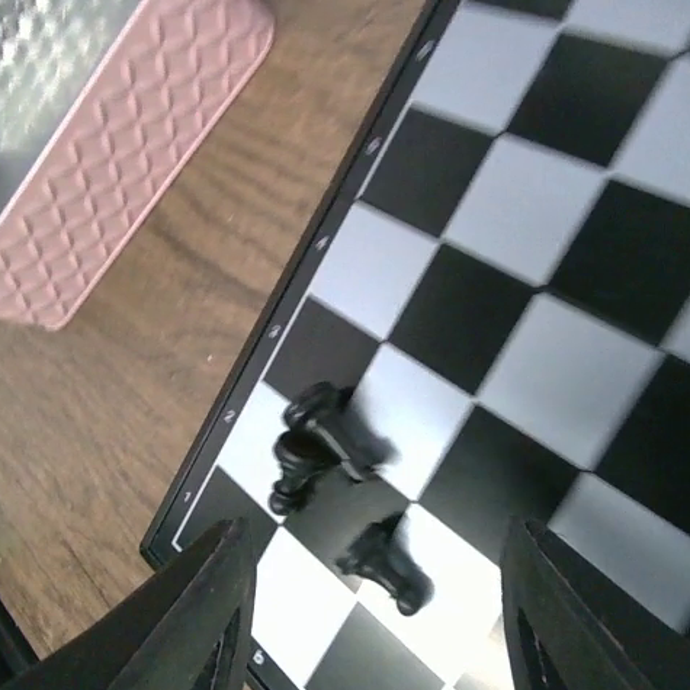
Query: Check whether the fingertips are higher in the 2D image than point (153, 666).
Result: yes
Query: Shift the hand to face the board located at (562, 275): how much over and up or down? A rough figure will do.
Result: 2 in to the right, 1 in up
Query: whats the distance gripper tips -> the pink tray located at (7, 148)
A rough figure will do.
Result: 13 in
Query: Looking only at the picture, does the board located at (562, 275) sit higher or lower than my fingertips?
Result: higher
